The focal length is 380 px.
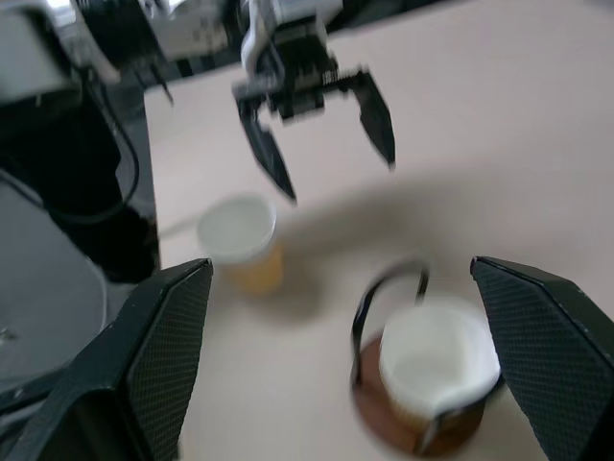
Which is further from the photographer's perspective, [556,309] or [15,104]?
[15,104]

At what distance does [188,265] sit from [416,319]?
0.656 feet

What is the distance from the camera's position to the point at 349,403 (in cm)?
30.8

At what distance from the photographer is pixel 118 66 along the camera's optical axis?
0.276m

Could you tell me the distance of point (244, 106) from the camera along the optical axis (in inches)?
10.42

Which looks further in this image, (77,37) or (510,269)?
(77,37)

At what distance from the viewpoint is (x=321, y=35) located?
26.4 centimetres

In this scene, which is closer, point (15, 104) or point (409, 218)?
point (15, 104)

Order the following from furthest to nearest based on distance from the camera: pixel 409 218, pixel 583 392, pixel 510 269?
pixel 409 218
pixel 510 269
pixel 583 392

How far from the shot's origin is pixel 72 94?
0.276 metres

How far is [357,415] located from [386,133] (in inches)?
8.54

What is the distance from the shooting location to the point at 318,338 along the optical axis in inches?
13.58

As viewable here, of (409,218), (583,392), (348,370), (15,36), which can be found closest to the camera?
(583,392)

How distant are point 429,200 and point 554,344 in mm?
375

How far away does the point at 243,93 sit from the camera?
270 millimetres

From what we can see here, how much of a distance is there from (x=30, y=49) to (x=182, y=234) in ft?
0.788

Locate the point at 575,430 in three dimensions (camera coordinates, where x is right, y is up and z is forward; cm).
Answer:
(4.8, -3.5, 6.5)

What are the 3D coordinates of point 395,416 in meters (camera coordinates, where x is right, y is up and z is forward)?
(0.072, -0.143, 0.287)

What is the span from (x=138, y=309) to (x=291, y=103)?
0.764 feet

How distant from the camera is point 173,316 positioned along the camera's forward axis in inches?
2.95

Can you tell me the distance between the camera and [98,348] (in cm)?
6.3

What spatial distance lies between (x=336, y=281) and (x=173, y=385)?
0.311 meters

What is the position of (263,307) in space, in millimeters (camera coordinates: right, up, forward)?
(-37, -78, 372)
